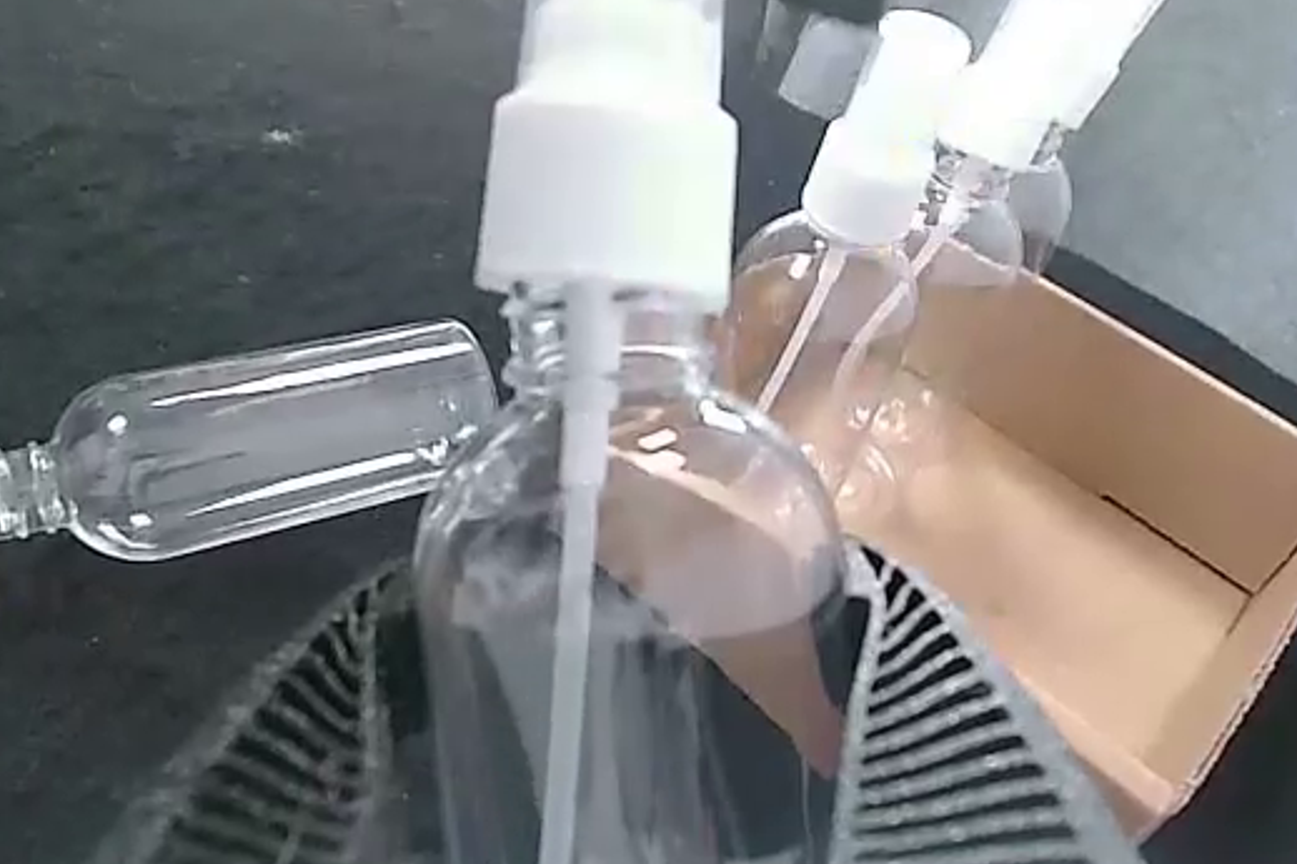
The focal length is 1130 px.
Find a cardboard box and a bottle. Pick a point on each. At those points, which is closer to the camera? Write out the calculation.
Cardboard box: at (1135, 527), depth ~ 32.7 cm
Bottle: at (179, 462), depth ~ 25.6 cm
Compare the depths: 25.6 < 32.7
Closer to the camera: bottle
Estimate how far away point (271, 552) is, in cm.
26.4
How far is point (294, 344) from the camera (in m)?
0.318
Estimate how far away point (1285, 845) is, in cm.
25.6
